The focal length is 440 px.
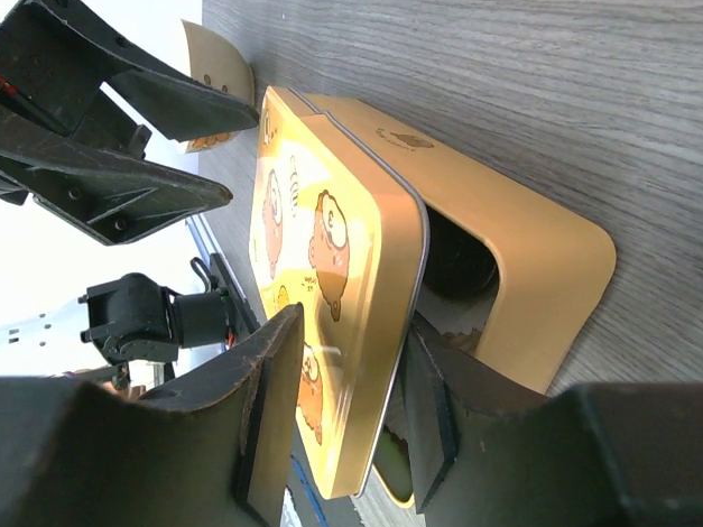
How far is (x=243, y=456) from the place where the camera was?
75 mm

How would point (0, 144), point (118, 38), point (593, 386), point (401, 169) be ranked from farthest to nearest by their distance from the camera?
1. point (118, 38)
2. point (0, 144)
3. point (401, 169)
4. point (593, 386)

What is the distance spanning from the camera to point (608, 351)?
140mm

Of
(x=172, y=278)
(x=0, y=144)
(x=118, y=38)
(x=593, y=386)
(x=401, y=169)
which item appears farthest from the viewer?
(x=172, y=278)

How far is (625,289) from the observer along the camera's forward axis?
0.134m

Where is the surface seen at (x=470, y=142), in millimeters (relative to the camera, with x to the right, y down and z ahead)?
(50, -51, 184)

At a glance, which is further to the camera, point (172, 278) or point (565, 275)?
point (172, 278)

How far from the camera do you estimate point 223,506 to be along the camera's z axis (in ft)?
0.229

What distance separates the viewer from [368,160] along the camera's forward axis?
13.6 centimetres

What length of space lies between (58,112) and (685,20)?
272 millimetres

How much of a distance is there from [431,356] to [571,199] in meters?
0.086

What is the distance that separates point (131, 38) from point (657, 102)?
663 millimetres

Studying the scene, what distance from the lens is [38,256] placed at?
27.35 inches

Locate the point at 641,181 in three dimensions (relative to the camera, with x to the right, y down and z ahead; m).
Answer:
(0.085, -0.024, 0.127)

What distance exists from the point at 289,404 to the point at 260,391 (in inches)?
1.55

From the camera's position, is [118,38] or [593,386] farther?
[118,38]

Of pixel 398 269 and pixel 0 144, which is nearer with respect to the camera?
pixel 398 269

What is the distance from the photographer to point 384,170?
0.421 ft

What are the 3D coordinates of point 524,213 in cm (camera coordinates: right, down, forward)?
(5.2, -1.5, 13.3)

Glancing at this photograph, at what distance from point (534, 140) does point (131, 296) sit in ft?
1.394

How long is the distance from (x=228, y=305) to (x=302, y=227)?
0.371m

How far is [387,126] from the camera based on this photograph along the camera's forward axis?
0.206m

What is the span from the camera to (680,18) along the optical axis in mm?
115
